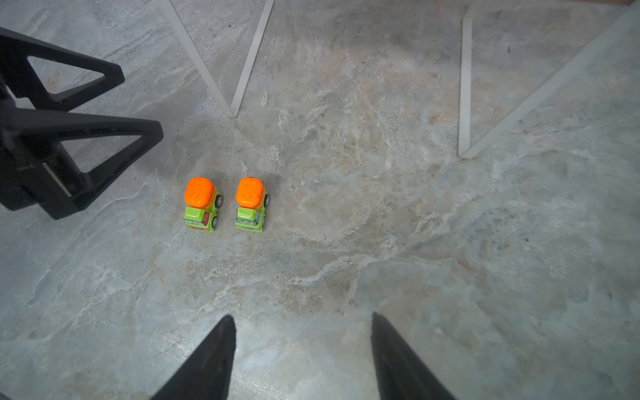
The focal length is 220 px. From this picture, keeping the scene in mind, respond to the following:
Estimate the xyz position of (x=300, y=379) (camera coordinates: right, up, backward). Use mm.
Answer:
(-2, -157, -209)

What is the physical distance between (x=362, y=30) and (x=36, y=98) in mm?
367

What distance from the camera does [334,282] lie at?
23.1 centimetres

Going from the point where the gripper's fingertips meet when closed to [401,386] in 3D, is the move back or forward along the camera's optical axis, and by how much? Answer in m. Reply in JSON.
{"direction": "back", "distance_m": 0.028}

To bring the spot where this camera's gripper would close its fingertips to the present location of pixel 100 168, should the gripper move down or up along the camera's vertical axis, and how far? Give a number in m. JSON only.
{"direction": "up", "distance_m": 0.072}

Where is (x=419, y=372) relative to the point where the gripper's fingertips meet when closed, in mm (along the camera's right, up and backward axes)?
(34, 5, 32)

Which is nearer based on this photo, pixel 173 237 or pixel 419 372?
pixel 419 372

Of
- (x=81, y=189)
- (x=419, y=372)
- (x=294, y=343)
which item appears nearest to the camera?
(x=419, y=372)

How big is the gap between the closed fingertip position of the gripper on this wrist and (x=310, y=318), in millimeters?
142

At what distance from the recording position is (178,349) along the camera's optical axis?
223 millimetres

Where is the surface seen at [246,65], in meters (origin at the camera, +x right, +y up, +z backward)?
(-0.079, 0.175, -0.314)

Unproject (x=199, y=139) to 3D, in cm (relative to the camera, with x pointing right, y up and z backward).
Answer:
(-13.2, 7.2, -28.8)

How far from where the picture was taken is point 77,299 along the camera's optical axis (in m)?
0.24

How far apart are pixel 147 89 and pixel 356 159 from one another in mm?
303

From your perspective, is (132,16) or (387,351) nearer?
(387,351)

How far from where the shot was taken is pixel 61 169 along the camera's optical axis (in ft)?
0.47

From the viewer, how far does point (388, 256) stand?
234mm

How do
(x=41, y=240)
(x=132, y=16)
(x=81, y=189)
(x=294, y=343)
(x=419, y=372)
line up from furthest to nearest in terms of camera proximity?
1. (x=132, y=16)
2. (x=41, y=240)
3. (x=294, y=343)
4. (x=81, y=189)
5. (x=419, y=372)

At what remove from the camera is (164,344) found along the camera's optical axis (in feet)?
0.74

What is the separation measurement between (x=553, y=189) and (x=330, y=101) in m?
0.26

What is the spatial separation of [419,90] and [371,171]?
125 mm

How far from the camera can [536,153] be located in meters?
0.26

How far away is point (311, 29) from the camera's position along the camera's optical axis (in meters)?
0.33

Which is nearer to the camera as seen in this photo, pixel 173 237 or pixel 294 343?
pixel 294 343

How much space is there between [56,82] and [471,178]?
0.58 meters

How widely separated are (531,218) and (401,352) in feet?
0.88

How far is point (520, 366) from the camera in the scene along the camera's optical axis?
0.20 metres
